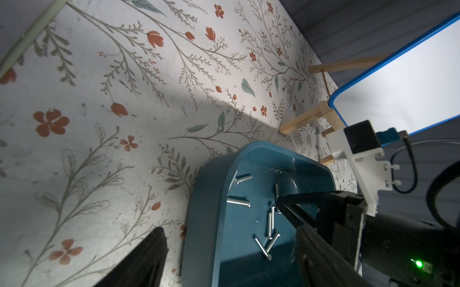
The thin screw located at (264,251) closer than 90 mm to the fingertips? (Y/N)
N

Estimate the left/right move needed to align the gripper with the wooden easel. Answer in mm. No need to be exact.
125 mm to the right

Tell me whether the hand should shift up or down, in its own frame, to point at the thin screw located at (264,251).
down

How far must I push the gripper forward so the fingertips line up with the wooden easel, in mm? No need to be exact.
150 mm

